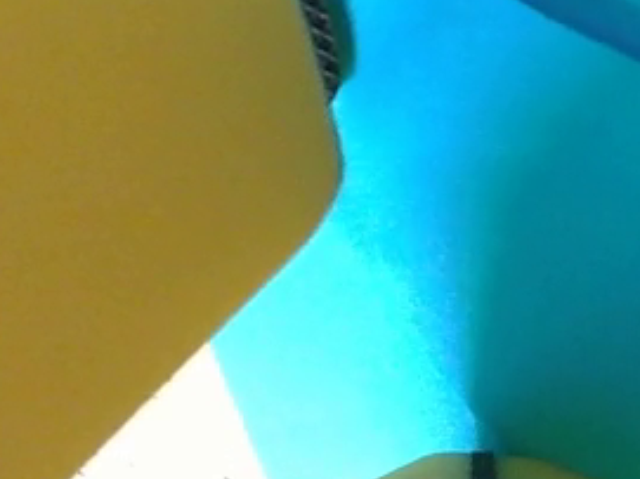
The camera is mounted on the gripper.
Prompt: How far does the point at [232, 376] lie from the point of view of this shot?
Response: 0.125 m.

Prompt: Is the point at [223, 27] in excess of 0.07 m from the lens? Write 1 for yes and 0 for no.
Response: 0

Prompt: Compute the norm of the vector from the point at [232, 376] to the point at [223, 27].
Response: Somewhere around 0.084 m.

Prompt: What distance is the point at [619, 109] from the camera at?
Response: I'd estimate 0.064 m.

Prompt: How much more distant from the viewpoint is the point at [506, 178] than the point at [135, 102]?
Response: By about 0.032 m.

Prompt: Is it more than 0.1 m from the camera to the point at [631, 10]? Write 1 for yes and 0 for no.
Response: 0

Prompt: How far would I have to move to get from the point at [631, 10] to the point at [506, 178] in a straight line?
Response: Roughly 0.019 m in a straight line.

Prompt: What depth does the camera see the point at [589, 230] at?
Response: Maybe 0.070 m.

